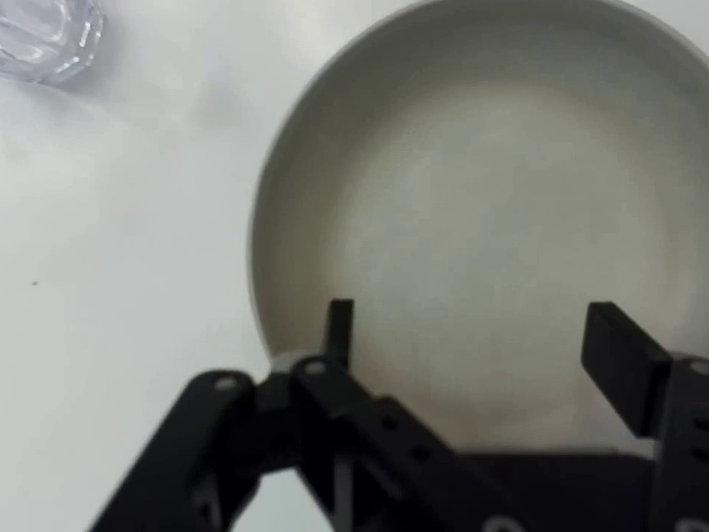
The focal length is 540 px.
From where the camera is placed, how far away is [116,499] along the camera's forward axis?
8.4 centimetres

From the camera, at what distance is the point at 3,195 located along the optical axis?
0.311 meters

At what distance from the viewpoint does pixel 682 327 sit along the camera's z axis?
0.825 feet

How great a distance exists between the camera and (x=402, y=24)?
227 mm

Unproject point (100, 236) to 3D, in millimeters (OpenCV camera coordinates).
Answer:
(-140, -17, 306)

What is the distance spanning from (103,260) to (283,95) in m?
0.135

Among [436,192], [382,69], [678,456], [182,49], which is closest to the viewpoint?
[678,456]

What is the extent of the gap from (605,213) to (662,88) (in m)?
0.060

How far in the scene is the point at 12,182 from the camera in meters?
0.309

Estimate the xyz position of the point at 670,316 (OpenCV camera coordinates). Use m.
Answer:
(0.151, 0.024, 0.254)

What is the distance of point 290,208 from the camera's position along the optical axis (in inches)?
10.21

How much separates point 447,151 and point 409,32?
5.8 centimetres

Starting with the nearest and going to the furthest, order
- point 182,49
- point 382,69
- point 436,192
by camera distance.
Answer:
point 382,69
point 436,192
point 182,49

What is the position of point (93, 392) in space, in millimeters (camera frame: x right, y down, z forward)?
(-150, 73, 317)

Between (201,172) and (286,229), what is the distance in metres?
0.068

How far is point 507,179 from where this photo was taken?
0.260 meters

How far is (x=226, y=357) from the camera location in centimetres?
30.4

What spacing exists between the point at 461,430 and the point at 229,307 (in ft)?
0.457

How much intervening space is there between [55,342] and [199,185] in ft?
0.409

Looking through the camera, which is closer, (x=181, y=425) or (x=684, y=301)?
(x=181, y=425)

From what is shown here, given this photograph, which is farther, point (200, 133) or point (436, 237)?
point (200, 133)

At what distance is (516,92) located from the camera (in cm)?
25.4

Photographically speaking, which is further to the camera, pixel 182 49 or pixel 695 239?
pixel 182 49
